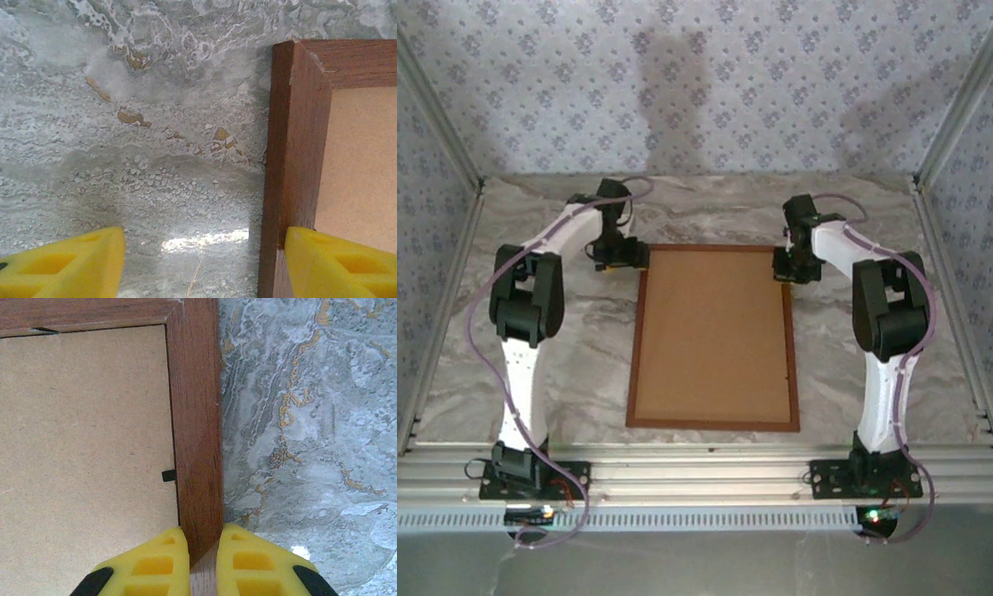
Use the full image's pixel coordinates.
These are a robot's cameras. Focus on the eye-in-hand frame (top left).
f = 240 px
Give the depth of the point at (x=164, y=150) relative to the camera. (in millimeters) approx. 91 millimeters
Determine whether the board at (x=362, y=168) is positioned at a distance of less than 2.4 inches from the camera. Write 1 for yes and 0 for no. 0
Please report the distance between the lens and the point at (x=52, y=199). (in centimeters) approx. 9.0 centimeters
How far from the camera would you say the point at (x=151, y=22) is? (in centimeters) approx. 7.8 centimeters
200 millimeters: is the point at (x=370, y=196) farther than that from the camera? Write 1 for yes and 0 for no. 0
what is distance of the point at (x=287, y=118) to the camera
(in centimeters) approx. 8.1 centimeters
